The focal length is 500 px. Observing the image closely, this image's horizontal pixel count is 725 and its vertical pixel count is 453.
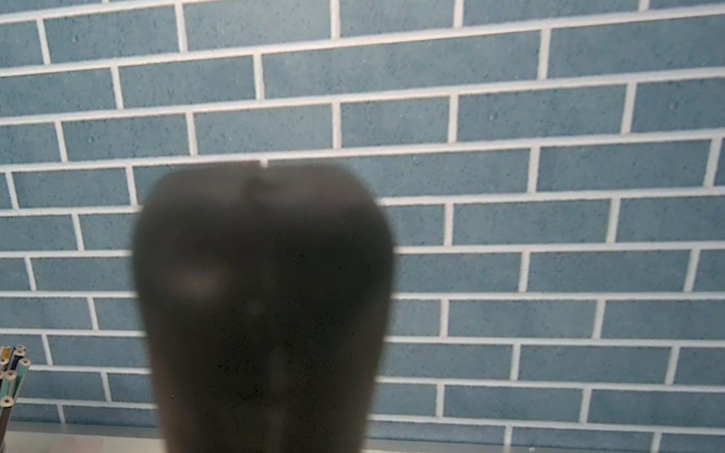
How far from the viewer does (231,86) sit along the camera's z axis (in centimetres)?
41.9

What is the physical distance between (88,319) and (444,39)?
412 millimetres

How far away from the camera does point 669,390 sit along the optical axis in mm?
515

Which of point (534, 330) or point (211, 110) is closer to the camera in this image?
point (211, 110)

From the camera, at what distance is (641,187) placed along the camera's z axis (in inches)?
18.14

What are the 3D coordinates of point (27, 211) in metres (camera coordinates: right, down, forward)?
(-0.329, -0.013, 0.439)

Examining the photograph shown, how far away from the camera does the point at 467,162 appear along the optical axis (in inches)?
17.61

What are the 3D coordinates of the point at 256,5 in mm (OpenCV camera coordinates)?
(-87, -166, 403)

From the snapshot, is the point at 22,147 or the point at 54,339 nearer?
the point at 22,147

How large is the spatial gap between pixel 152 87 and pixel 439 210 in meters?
0.267

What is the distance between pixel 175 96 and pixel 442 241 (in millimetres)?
260

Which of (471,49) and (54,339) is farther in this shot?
(54,339)

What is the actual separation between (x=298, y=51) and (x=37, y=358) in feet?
1.332

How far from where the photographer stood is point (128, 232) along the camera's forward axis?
44.9 cm

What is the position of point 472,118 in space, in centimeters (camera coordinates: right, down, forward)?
(8.2, -8.0, 43.8)

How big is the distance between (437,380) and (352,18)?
0.314 meters

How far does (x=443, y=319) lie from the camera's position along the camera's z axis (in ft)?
1.598

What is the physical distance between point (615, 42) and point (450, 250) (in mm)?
187

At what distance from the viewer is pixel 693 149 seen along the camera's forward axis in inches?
17.87

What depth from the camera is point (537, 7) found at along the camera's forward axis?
0.418 m

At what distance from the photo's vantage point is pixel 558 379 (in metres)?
0.508
